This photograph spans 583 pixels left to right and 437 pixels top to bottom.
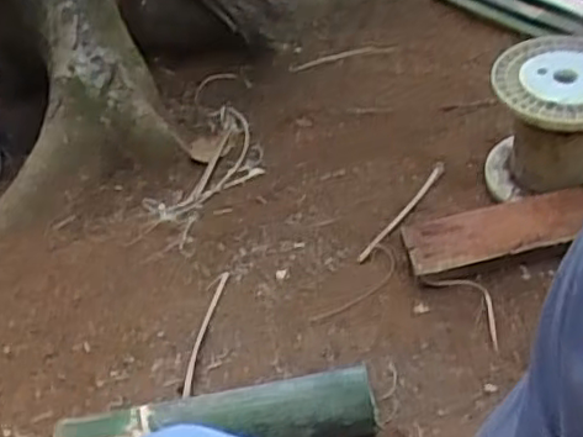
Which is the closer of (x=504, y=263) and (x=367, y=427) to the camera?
(x=367, y=427)

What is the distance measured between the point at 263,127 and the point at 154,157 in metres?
0.21

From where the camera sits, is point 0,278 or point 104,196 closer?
point 0,278

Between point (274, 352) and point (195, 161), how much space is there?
48.0 cm

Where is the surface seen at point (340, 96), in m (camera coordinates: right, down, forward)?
(0.096, -0.237, 1.533)

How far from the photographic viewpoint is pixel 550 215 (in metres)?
1.15

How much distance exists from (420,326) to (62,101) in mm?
761

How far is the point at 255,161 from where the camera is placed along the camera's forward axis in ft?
4.70

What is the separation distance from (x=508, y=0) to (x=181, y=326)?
1.09 meters

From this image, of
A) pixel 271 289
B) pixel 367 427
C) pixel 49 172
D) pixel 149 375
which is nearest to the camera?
pixel 367 427

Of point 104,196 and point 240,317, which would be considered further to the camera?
point 104,196

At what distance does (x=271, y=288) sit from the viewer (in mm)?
1189

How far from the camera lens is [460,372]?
1022mm

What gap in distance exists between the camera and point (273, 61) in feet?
5.47

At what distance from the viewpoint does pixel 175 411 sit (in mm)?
931

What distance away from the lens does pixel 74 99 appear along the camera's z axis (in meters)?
1.42

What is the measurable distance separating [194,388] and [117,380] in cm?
11.2

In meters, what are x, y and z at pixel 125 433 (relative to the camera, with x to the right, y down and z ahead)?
(-0.192, 0.247, 0.917)

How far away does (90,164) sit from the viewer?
1.41 meters

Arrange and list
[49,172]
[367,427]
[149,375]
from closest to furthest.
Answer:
[367,427] → [149,375] → [49,172]

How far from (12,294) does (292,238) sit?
0.44 metres

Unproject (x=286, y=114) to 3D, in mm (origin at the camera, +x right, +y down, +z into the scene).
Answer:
(-9, -200, 1505)

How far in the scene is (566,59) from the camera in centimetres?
114.3
